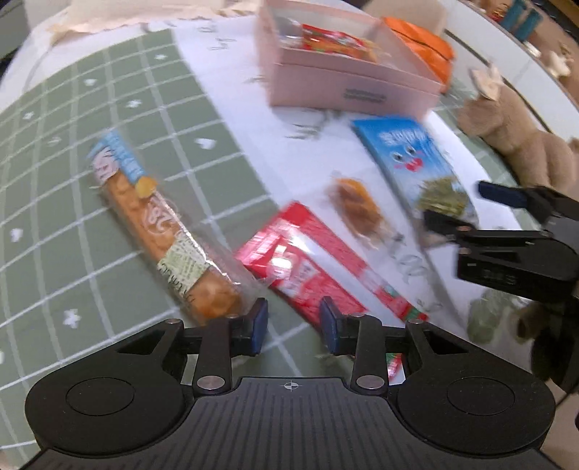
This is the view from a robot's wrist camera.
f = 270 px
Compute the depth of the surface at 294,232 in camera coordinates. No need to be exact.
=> Looks like 18 cm.
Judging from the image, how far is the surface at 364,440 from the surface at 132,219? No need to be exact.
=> I'd say 16 cm.
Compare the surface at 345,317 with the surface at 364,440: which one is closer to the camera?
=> The surface at 364,440.
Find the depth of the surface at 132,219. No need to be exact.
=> The depth is 14 cm.
